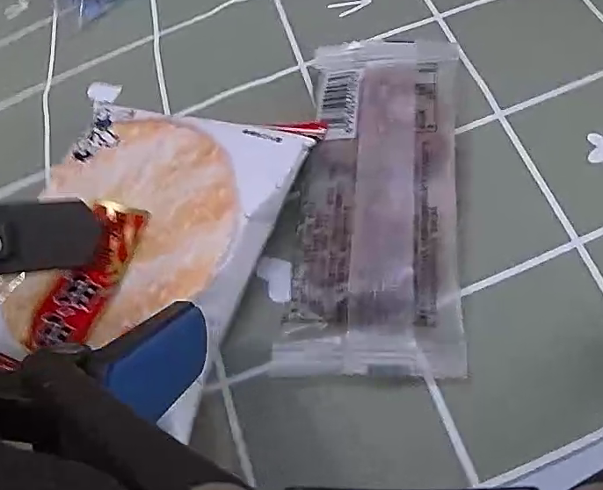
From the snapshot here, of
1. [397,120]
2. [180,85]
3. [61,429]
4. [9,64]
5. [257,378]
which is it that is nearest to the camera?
[61,429]

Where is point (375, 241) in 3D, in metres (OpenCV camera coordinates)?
(0.020, -0.001, 0.177)

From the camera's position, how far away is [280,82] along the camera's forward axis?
21.5 cm

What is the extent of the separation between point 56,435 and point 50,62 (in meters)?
0.22

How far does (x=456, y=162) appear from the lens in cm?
18.3

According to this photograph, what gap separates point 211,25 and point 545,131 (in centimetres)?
13.3

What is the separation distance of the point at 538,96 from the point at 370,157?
0.180ft

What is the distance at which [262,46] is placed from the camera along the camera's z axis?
0.741ft

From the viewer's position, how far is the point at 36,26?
0.903 feet

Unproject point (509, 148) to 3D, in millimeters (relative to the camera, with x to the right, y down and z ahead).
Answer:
(59, -27, 180)

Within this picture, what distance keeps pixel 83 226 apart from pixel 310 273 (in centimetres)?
6.2

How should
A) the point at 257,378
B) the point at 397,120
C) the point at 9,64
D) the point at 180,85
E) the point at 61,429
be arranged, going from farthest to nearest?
1. the point at 9,64
2. the point at 180,85
3. the point at 397,120
4. the point at 257,378
5. the point at 61,429

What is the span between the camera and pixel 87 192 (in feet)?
0.62

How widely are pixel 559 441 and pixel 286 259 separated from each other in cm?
8.7

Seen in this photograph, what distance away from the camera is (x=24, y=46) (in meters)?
0.27

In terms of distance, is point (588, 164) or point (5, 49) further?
point (5, 49)

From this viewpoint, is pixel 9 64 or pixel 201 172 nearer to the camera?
pixel 201 172

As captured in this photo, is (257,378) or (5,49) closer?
(257,378)

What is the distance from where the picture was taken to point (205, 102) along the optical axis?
0.22 m

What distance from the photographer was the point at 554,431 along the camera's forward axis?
0.14 metres

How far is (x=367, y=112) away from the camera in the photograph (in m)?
0.20

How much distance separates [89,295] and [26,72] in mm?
137

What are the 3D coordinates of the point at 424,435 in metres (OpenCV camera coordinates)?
(0.028, 0.046, 0.149)
